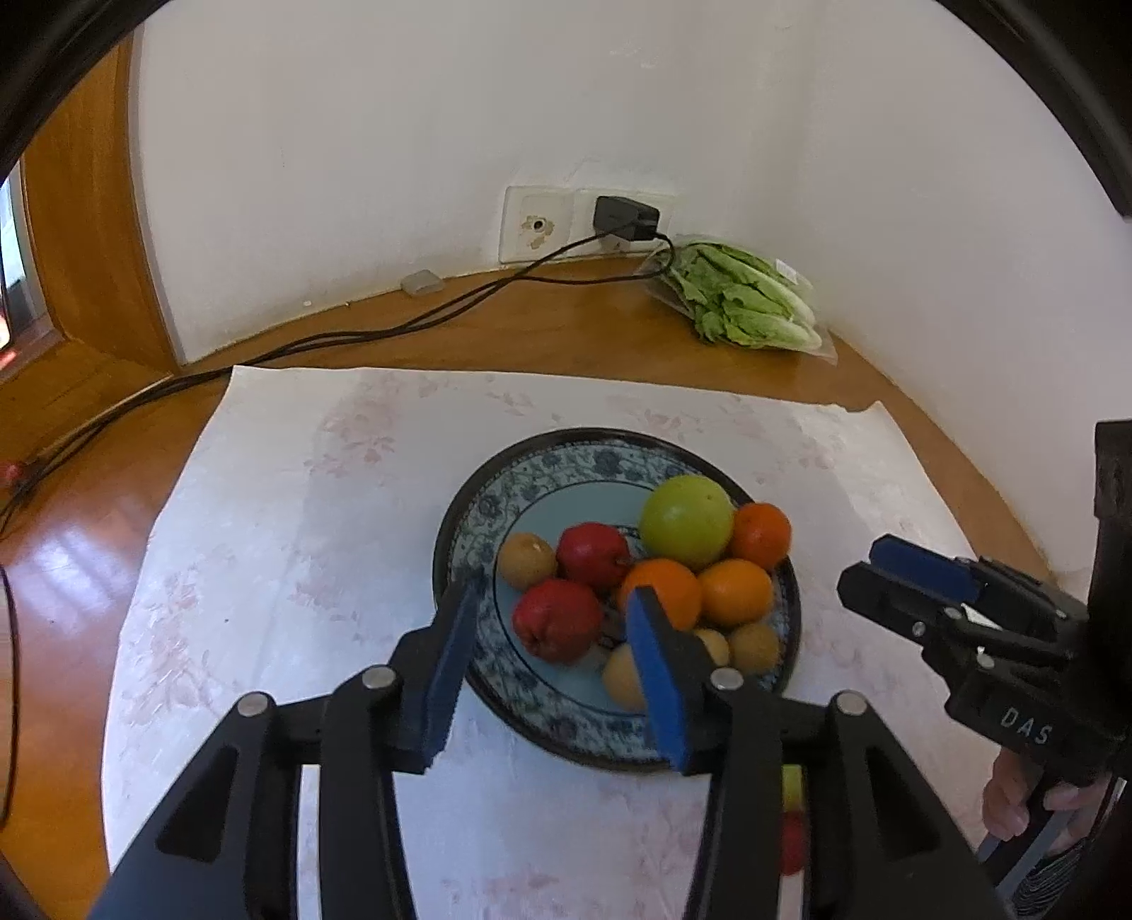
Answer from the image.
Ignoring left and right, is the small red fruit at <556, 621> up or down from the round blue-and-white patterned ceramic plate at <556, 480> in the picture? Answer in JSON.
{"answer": "down"}
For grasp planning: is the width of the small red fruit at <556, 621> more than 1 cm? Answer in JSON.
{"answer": true}
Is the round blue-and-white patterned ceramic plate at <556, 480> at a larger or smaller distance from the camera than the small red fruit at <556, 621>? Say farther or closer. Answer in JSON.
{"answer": "farther"}
